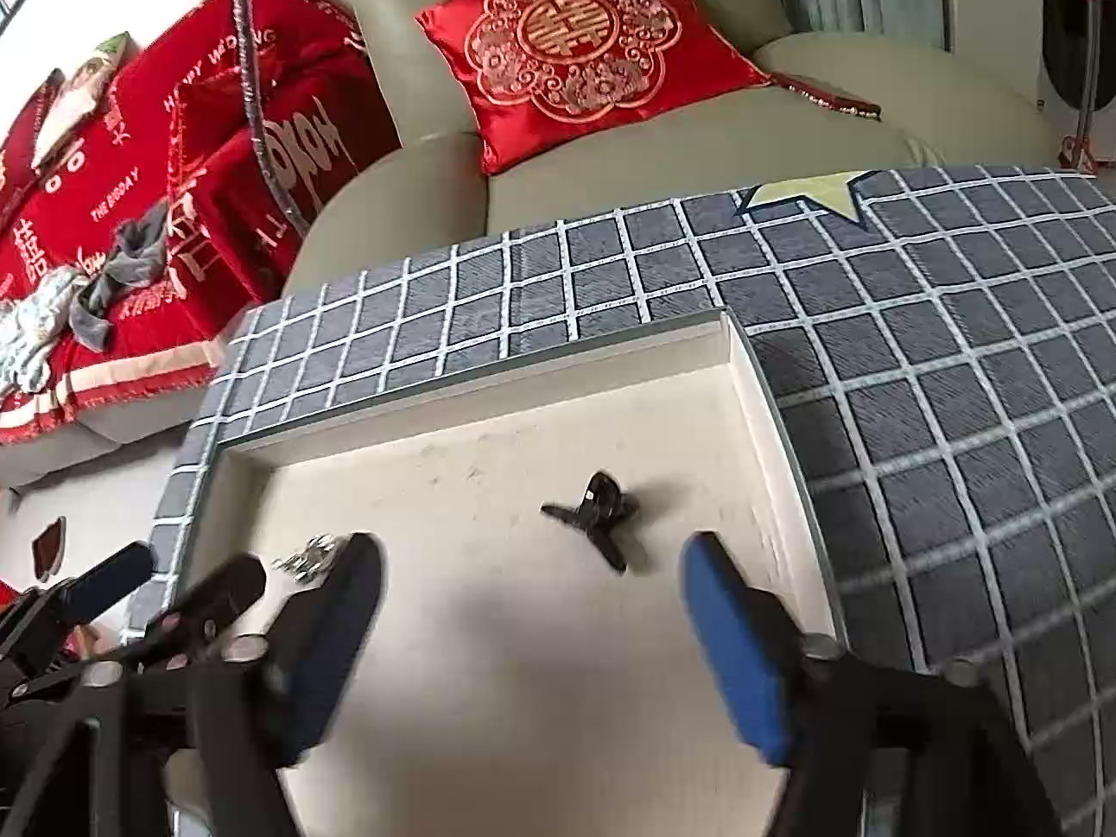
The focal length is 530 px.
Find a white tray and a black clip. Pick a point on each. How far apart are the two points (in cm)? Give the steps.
White tray: pixel (770, 414), depth ≈ 17.8 cm
Black clip: pixel (599, 515), depth ≈ 19.9 cm
Difference across the image ≈ 7.2 cm
Depth difference = 19.9 - 17.8 = 2.1 cm
Total distance = √(difference across the image² + depth difference²) = √(7.2² + 2.1²) = 7.5 cm
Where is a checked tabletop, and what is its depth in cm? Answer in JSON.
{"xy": [978, 370], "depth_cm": 18.3}
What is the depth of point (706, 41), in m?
0.59
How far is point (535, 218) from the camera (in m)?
0.56
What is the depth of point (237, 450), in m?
0.28
